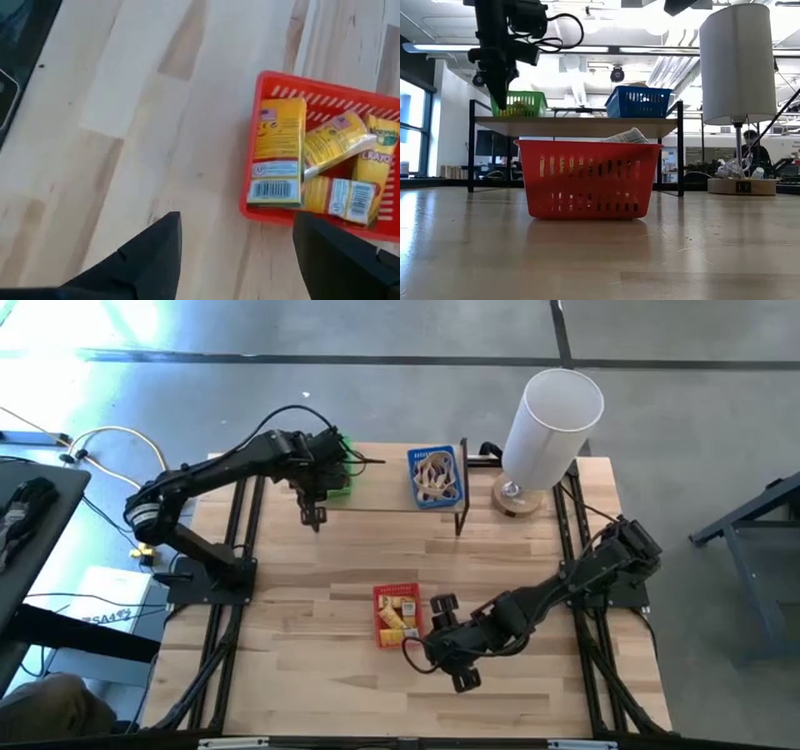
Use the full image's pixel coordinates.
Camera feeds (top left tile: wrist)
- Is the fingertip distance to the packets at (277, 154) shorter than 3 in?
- no
